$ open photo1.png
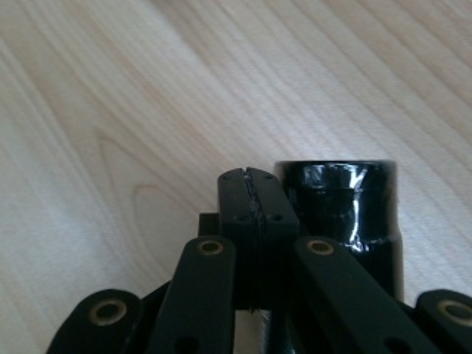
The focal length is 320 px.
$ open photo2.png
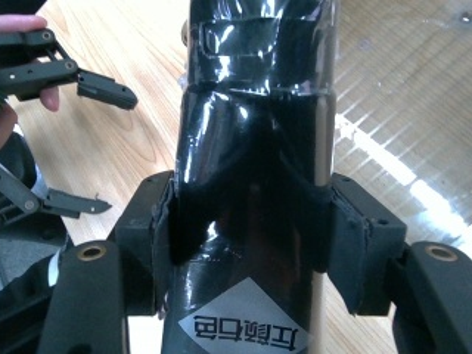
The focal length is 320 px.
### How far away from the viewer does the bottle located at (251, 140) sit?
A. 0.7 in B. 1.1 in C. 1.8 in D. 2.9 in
D.

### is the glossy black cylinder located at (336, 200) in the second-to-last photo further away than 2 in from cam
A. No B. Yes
B.

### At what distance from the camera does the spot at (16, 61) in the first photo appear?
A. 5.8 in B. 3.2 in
A.

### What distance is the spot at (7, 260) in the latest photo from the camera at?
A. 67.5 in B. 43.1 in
B.

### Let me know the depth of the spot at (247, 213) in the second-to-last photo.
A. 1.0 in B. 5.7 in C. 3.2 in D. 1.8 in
C.

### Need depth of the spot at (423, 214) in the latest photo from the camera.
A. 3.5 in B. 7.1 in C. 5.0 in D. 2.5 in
B.

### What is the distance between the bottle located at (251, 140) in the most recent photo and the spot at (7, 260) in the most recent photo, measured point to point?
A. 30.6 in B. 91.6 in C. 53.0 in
C.

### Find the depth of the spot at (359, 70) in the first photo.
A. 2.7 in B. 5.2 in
B.

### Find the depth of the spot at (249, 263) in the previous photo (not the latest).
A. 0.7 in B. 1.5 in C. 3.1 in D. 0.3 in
C.

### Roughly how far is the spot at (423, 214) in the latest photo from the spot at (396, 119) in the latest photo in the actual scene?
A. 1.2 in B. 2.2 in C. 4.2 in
B.

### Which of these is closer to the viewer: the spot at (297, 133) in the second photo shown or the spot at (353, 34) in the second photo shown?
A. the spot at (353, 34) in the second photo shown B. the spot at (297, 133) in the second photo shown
B.

